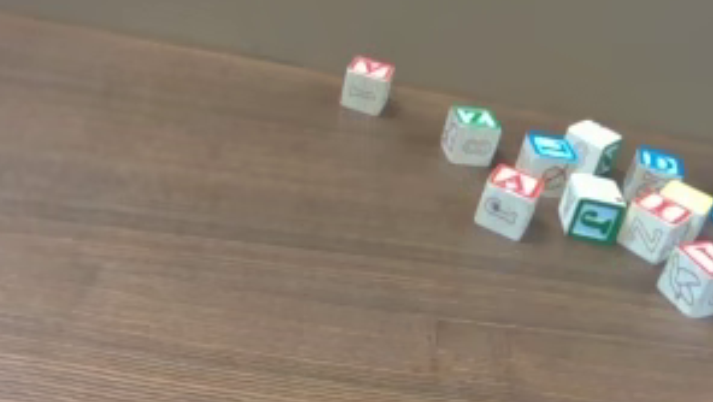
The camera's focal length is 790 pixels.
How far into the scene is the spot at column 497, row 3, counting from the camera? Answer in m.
0.590 meters.
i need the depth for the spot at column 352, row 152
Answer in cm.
51.5 centimeters.
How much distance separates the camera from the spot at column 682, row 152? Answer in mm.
618 millimeters.
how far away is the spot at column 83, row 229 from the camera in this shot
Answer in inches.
15.5 inches.
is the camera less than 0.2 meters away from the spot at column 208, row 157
No.
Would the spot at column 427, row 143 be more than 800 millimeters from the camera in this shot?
No.
